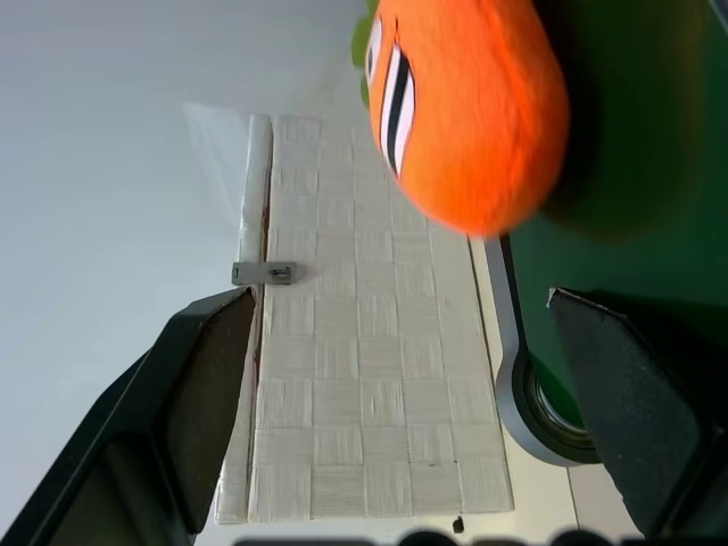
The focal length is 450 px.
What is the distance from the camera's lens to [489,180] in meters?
0.09

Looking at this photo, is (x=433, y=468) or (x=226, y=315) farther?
(x=433, y=468)

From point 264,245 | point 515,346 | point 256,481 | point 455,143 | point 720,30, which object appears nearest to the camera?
point 720,30

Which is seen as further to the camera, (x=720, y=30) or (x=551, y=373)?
(x=551, y=373)

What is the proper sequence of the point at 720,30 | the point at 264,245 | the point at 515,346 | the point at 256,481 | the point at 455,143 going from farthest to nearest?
the point at 264,245, the point at 256,481, the point at 515,346, the point at 455,143, the point at 720,30

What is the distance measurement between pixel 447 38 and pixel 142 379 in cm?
8.7

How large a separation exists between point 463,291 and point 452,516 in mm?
155

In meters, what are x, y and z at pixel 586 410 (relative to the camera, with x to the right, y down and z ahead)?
(0.044, 0.027, 0.088)

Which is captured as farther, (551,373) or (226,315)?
(551,373)

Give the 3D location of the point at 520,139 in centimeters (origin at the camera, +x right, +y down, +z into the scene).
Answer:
(2.9, -2.5, 8.3)

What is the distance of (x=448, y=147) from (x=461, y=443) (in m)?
0.24

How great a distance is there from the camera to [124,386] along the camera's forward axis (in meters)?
0.07

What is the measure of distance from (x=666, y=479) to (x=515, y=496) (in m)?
0.23

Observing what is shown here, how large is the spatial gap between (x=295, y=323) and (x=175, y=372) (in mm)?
258

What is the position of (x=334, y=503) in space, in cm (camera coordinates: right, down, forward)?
(-1.7, 14.0, 27.1)

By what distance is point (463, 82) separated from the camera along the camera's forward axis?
0.09m

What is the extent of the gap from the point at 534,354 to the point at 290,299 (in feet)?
0.75

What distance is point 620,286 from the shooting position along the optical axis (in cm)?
8.6

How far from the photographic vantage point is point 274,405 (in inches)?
11.56

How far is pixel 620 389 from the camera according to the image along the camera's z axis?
0.07m

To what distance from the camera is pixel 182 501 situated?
0.217 feet

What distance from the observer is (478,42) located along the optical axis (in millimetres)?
86

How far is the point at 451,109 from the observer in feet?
0.32
